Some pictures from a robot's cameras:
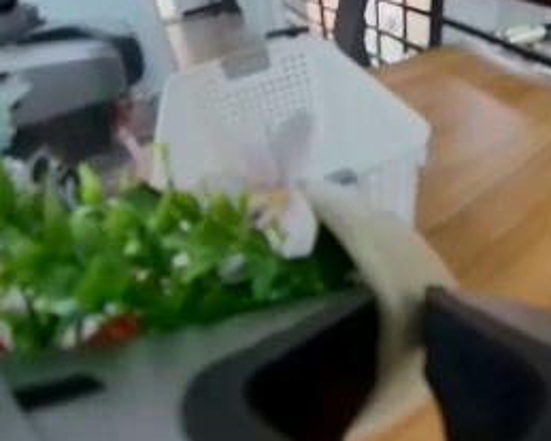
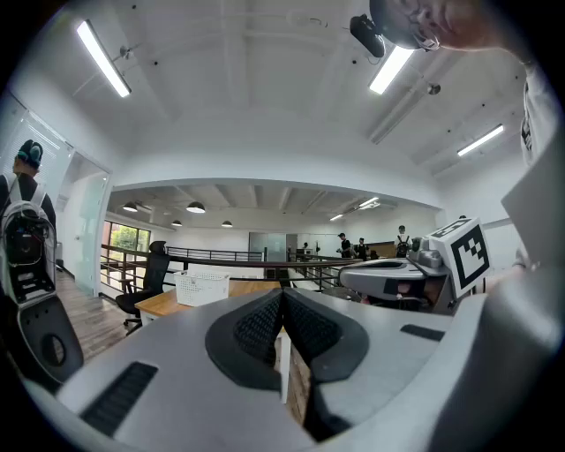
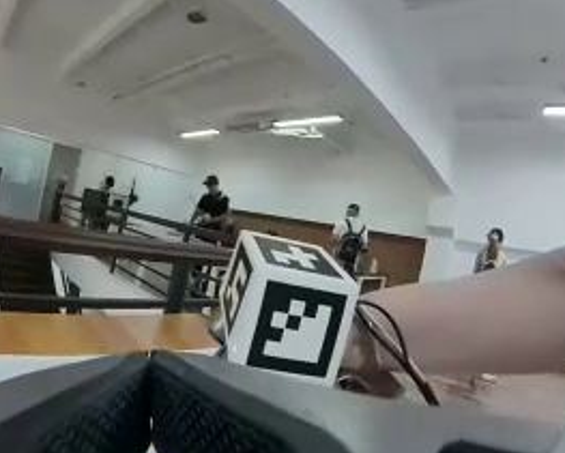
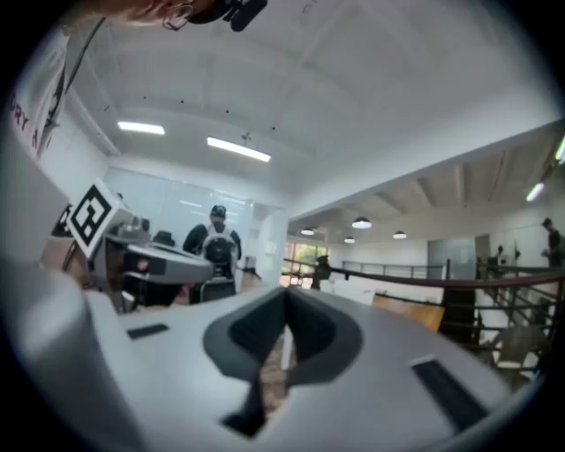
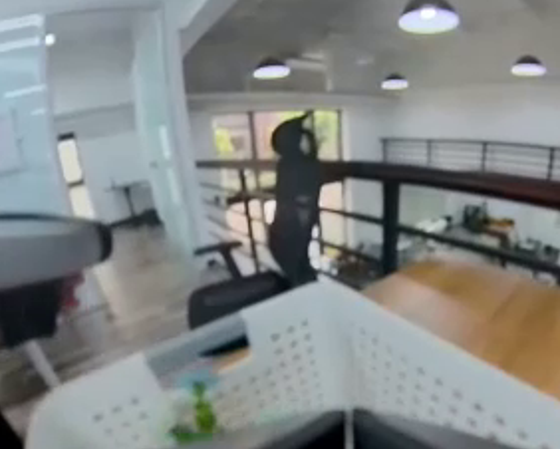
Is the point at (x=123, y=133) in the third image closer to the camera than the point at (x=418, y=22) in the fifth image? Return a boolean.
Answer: False
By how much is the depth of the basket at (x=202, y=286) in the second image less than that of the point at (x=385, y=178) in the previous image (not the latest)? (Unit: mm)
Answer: 714
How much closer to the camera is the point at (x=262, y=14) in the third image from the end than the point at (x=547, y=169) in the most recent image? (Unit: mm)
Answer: 3178
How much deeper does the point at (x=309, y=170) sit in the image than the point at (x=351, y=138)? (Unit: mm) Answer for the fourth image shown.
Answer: 1319
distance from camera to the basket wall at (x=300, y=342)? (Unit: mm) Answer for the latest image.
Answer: 260
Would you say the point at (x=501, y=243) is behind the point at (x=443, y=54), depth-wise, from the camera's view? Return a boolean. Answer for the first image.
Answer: False
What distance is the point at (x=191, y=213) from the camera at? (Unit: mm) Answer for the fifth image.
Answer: 2715
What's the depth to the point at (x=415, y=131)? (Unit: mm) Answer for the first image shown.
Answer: 267
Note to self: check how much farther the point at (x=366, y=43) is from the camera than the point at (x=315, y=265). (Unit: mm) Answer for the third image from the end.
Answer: 1960
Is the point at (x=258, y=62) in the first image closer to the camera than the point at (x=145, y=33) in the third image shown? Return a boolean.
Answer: True
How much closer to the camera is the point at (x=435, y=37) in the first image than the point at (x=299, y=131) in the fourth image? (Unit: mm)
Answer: 1644
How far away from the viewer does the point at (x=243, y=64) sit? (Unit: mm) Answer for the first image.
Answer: 491
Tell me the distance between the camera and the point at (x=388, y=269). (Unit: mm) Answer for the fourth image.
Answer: 5900
